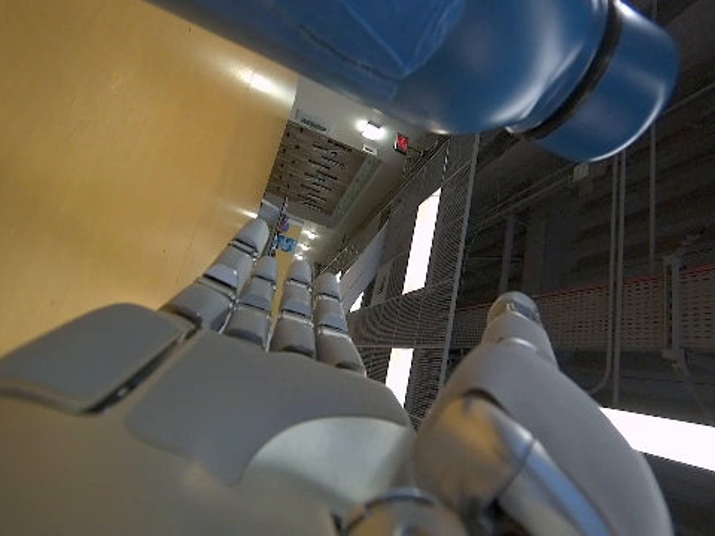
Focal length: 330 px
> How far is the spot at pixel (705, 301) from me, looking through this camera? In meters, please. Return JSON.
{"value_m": 1.46}
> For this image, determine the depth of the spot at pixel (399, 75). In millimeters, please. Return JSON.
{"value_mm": 92}
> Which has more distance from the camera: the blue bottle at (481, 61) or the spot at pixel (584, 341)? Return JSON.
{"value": "spot at pixel (584, 341)"}
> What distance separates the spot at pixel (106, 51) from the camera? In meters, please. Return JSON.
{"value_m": 0.23}
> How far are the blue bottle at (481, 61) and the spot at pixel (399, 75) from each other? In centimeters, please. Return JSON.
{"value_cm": 2}
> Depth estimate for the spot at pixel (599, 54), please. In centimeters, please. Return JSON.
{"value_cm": 10}
